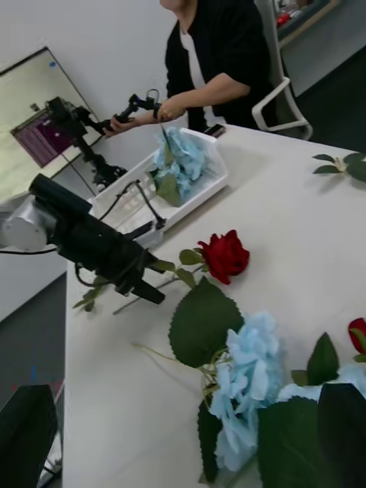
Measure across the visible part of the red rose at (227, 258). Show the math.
True size ≈ 8.2 cm
Edges: (215, 234), (236, 275)
Apparent size = √((236 - 215)² + (275 - 234)²) = 46 px
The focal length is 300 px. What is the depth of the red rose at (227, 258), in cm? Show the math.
Depth = focal length · true size / apparent size = 300 · 8.2 / 46 = 53.5 cm
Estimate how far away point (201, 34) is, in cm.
108.8
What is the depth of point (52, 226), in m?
0.45
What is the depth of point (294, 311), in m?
0.42
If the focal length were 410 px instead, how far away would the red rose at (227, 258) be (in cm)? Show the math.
Depth = focal length · true size / apparent size = 410 · 8.2 / 46 = 73.1 cm
